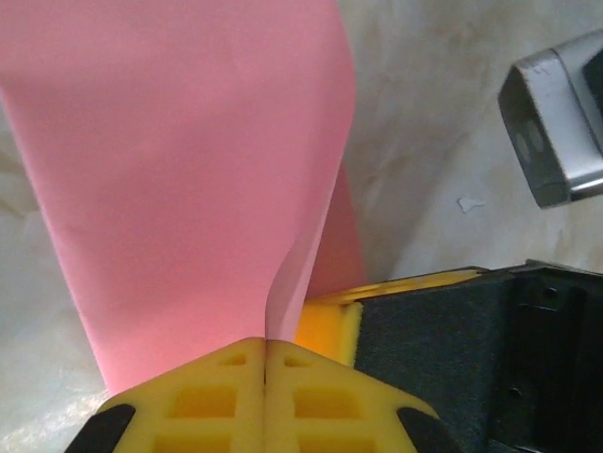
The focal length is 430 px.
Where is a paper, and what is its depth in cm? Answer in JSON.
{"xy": [174, 82], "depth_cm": 11.3}
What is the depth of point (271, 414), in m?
0.06
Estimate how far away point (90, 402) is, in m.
0.12
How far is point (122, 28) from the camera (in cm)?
11.0
